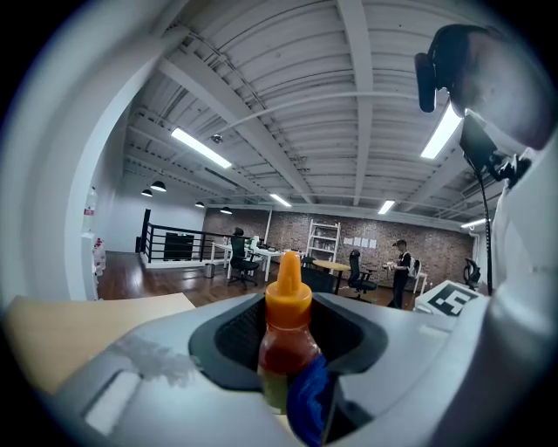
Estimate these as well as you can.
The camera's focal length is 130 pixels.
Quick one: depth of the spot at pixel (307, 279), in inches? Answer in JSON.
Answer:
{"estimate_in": 43.9}
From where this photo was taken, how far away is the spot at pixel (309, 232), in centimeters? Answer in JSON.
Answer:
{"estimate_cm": 502.2}
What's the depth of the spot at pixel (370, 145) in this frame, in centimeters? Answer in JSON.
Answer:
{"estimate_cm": 182.9}
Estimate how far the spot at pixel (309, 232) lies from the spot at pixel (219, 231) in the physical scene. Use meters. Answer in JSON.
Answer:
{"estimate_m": 4.060}
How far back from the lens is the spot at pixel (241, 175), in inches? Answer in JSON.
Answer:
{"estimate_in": 153.7}
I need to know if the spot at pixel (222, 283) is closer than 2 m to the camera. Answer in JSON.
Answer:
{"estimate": false}
